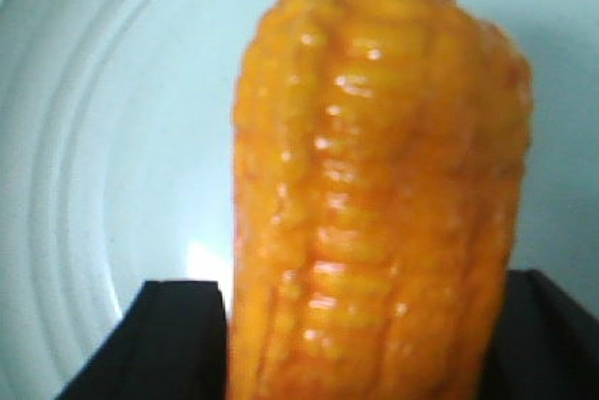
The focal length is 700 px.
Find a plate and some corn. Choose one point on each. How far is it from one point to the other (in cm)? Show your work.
Plate: pixel (63, 98), depth: about 18.3 cm
Corn: pixel (373, 241), depth: about 8.2 cm
Difference across the image: about 7.8 cm
Depth difference = 18.3 - 8.2 = 10.1 cm
Straight-line distance = sqrt(difference across the image^2 + depth difference^2) = sqrt(7.8^2 + 10.1^2) = 12.8 cm
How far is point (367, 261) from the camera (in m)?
0.082
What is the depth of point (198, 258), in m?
0.172
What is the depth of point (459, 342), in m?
0.087
